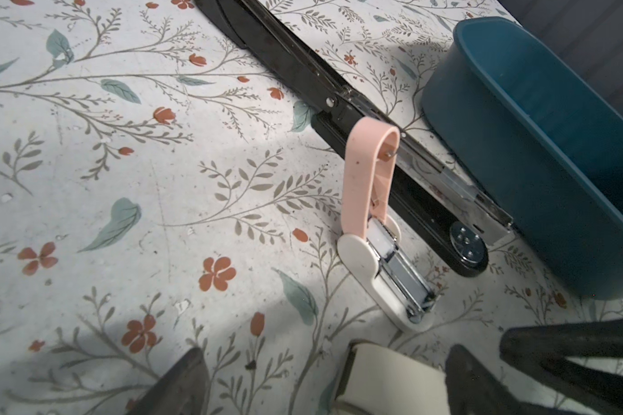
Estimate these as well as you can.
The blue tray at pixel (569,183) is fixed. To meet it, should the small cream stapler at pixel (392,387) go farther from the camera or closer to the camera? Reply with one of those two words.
farther

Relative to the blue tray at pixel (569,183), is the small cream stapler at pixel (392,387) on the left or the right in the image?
left

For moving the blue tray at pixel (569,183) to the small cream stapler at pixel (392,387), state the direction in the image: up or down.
down

